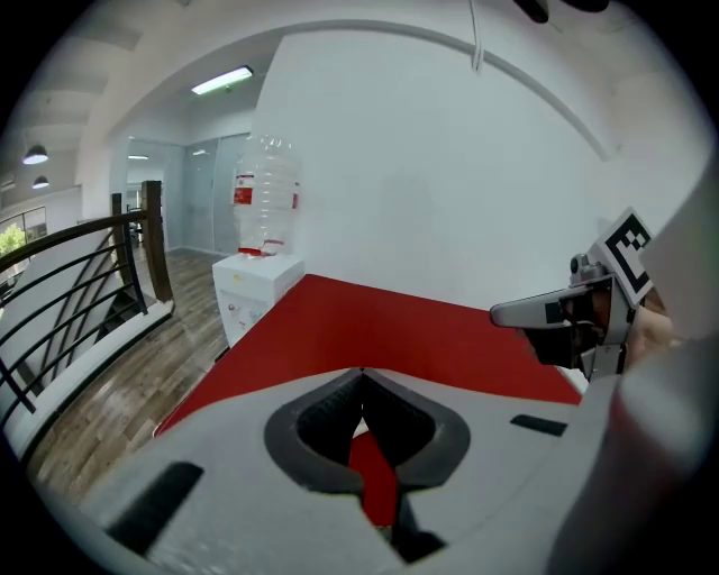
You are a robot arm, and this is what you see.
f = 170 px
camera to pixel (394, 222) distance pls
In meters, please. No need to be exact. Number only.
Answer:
0.71
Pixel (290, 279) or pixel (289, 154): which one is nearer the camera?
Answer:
pixel (289, 154)
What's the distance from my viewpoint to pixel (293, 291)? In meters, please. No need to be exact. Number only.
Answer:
0.66
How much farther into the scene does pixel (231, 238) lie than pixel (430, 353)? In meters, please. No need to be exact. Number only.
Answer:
2.46
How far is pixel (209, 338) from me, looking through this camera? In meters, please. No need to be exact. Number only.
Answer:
1.19
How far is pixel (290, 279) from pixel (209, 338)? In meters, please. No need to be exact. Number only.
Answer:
1.28
